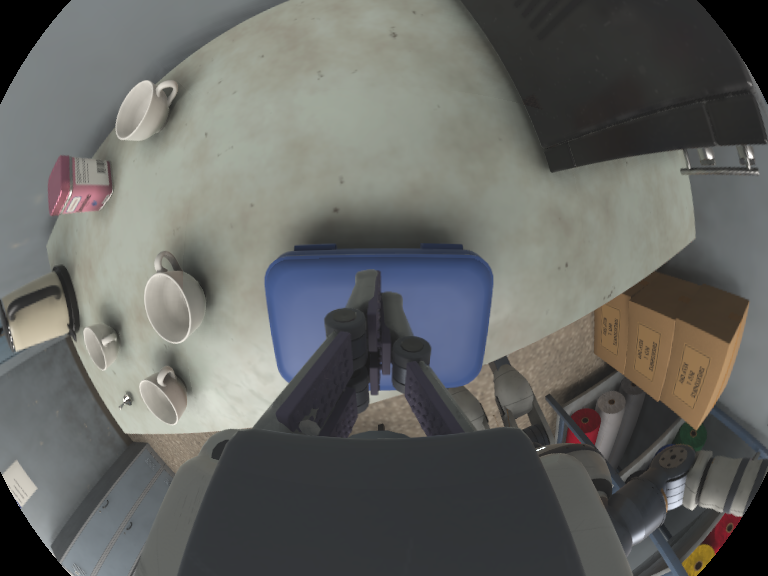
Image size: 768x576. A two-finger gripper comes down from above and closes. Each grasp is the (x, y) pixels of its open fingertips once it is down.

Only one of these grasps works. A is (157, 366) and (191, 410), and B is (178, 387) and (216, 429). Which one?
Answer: A

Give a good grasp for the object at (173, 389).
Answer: [[152, 364], [190, 396]]

